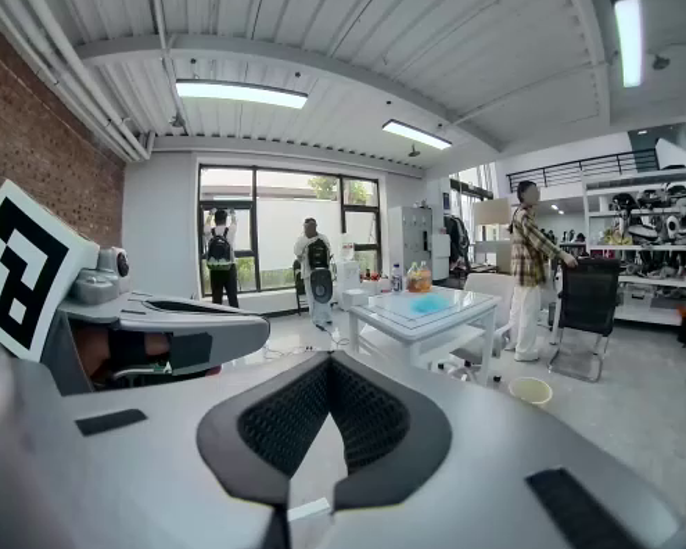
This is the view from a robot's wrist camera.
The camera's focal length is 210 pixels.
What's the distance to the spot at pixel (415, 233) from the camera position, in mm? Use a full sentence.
Looking through the camera, the spot at pixel (415, 233) is about 4113 millimetres away.

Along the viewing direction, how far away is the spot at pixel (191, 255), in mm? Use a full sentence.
The z-distance from the camera to the spot at pixel (191, 255) is 2669 millimetres.

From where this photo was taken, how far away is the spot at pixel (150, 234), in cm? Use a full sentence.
The camera sees the spot at pixel (150, 234) at a depth of 231.0 centimetres.

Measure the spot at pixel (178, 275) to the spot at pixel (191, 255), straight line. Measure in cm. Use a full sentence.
The spot at pixel (178, 275) and the spot at pixel (191, 255) are 36.0 centimetres apart.

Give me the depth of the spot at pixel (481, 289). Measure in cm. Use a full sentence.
The z-distance from the camera to the spot at pixel (481, 289) is 161.2 centimetres.

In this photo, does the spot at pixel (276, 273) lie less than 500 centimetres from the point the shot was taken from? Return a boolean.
True

